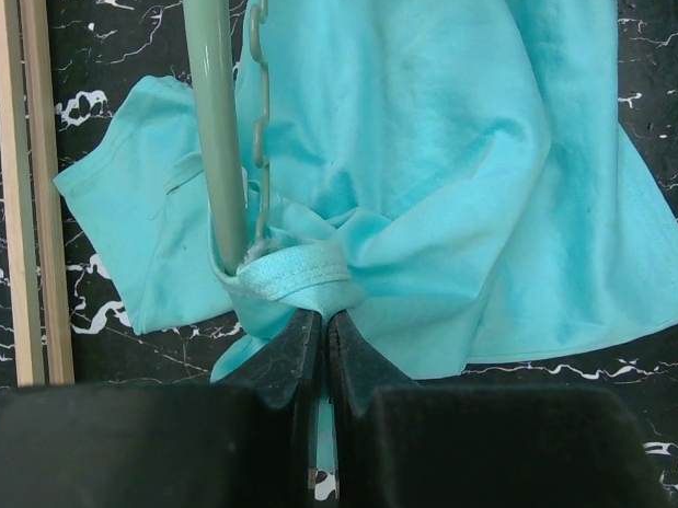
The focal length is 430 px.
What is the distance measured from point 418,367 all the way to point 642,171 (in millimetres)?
184

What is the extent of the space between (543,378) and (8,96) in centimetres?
42.2

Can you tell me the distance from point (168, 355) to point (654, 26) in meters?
0.40

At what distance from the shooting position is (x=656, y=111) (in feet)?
0.88

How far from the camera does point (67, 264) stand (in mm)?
346

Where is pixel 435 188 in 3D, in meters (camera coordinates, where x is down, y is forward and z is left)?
(-0.038, 0.254, -0.056)

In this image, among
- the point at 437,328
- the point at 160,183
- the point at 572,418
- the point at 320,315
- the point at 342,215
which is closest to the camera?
the point at 572,418

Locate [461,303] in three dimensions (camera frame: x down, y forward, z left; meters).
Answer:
(0.028, 0.239, -0.068)

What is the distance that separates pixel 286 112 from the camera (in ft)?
0.97

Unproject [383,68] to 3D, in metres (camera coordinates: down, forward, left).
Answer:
(-0.117, 0.272, -0.028)

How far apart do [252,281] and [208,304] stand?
19.0 cm

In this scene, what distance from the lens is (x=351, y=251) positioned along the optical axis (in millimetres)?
233

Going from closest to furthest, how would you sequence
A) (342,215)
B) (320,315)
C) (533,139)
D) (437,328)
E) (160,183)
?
(320,315) < (533,139) < (437,328) < (342,215) < (160,183)

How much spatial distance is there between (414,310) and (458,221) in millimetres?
53

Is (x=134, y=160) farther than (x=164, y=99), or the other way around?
(x=134, y=160)

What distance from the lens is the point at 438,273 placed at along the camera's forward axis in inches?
9.30

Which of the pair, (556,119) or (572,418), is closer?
(572,418)

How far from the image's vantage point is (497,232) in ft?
0.75

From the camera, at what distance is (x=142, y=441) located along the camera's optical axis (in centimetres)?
3.1

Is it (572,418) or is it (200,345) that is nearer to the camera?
(572,418)

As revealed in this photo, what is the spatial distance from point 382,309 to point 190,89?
0.713 ft

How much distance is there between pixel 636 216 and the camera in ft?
0.88

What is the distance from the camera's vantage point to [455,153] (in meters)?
0.25
